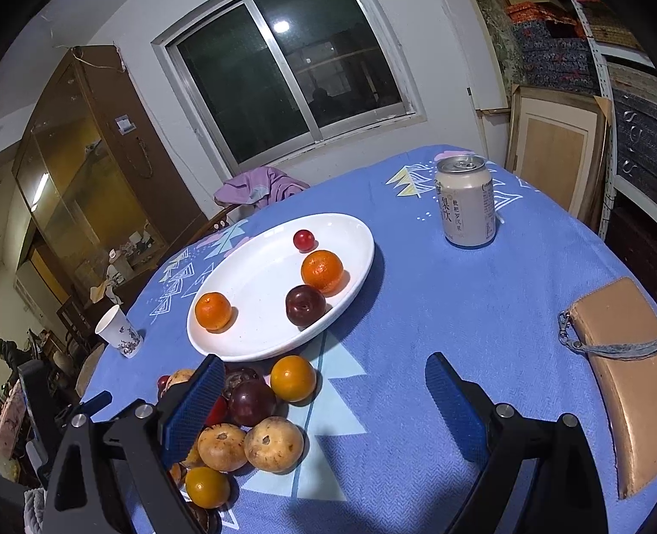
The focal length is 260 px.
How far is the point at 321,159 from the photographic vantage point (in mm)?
1338

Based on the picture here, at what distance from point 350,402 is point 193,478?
0.466 ft

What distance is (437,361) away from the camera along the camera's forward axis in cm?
9.9

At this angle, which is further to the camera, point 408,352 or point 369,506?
point 408,352

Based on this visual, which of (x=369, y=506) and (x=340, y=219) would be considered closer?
(x=369, y=506)

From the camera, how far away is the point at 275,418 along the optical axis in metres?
0.17

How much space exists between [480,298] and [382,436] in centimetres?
14.7

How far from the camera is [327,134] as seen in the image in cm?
134.6

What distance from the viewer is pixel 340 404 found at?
0.19m

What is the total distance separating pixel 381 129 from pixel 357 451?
1.39m

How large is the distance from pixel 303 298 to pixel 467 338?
148 millimetres

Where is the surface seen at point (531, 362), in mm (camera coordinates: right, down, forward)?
(151, 68, 142)

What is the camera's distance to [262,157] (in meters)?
1.46

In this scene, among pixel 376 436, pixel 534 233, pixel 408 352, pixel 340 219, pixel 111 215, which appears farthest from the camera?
pixel 111 215

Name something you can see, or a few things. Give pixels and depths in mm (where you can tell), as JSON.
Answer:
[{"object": "blue tablecloth", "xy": [432, 317], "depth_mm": 218}, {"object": "white plate", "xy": [256, 347]}]

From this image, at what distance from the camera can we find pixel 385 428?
0.16m

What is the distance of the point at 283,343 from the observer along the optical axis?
0.694 feet

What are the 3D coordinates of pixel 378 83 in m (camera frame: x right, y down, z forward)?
(0.270, -1.003, 1.168)
